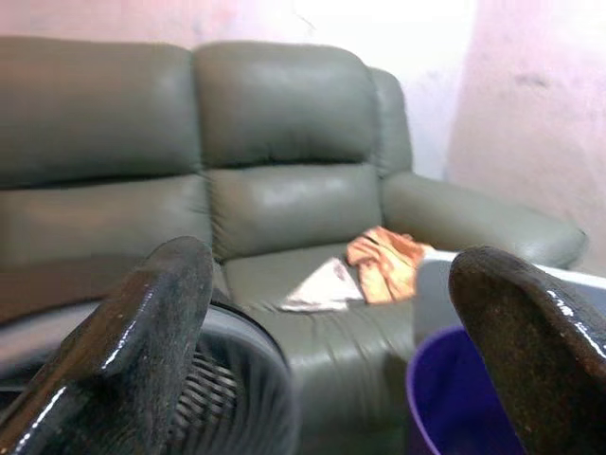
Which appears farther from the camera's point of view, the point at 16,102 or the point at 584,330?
the point at 16,102

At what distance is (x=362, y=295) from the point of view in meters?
0.877

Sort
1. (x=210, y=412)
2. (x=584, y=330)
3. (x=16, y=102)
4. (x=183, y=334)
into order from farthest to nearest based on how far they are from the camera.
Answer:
1. (x=16, y=102)
2. (x=210, y=412)
3. (x=183, y=334)
4. (x=584, y=330)

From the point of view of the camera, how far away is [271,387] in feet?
0.895

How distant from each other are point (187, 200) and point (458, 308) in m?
0.944

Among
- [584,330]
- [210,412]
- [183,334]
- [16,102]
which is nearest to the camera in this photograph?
[584,330]

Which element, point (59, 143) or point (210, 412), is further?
point (59, 143)

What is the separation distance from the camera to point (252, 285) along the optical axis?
2.918 ft

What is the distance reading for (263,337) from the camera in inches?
10.59

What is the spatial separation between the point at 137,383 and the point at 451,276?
0.078 metres

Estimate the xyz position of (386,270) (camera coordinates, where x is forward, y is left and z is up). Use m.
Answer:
(0.924, -0.194, -0.104)

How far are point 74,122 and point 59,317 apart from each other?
2.683 feet

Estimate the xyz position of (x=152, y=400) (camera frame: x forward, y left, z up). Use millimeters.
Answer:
(68, 27, -31)

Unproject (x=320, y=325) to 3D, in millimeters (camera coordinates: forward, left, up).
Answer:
(767, -29, -196)

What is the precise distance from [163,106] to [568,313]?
3.238 ft

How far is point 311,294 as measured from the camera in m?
0.858

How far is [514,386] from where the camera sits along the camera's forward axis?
7.4 centimetres

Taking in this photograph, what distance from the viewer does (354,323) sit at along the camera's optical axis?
77.9 cm

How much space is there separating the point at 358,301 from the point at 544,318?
0.816 metres

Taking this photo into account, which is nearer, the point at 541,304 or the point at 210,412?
the point at 541,304

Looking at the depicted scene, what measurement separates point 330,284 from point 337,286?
0.016 m

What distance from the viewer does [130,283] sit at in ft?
0.235

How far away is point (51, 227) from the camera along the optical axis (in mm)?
855
